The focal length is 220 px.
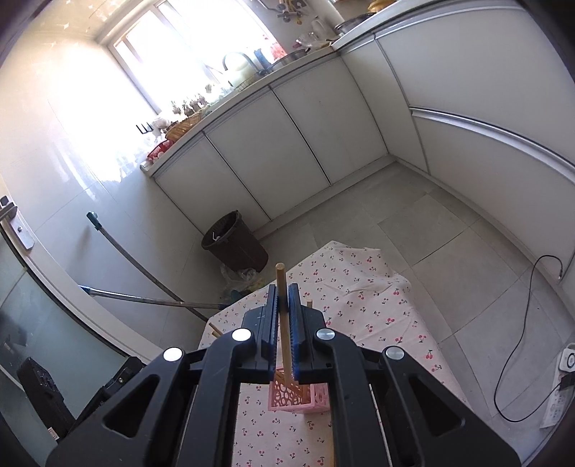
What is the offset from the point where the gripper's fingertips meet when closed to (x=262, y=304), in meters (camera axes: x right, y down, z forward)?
(-0.058, 0.145, 0.447)

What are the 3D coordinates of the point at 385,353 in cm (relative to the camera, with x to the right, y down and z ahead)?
(3.6, 4.0, 6.4)

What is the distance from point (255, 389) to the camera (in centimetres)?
39.6

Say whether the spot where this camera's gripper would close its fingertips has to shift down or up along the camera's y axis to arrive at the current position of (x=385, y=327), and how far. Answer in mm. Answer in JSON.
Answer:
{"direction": "down", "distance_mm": 129}

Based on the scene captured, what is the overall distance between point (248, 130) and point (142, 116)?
3.098 feet

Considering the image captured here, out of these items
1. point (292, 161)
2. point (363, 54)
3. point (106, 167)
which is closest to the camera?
point (363, 54)

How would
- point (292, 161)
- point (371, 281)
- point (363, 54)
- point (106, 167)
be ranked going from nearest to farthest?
point (371, 281) < point (363, 54) < point (106, 167) < point (292, 161)

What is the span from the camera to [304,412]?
28.5cm

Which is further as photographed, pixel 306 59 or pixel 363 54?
pixel 306 59

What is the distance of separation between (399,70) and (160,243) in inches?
48.27

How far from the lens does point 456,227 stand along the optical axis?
65.2 centimetres

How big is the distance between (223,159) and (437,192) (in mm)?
1066

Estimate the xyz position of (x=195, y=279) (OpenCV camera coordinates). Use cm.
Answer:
(-44.3, 21.1, 103.6)

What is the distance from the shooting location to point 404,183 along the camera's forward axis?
1.010 m

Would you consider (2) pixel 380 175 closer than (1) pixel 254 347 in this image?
No

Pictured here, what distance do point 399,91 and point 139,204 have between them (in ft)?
4.062

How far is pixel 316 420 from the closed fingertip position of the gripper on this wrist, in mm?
329

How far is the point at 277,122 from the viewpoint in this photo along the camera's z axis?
99.4 centimetres

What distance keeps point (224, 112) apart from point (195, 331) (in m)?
1.026

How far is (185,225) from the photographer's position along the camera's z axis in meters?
1.178

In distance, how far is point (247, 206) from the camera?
1236 mm

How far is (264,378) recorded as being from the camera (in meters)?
0.064

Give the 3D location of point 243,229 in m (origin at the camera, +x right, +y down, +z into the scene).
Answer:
(-0.199, -0.038, 1.073)

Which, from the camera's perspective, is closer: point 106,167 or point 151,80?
point 106,167

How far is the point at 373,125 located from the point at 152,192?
1.252 m

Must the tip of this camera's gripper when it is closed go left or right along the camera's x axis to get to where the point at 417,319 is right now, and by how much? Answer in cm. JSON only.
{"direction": "right", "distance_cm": 24.1}

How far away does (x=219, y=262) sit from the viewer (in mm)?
1294
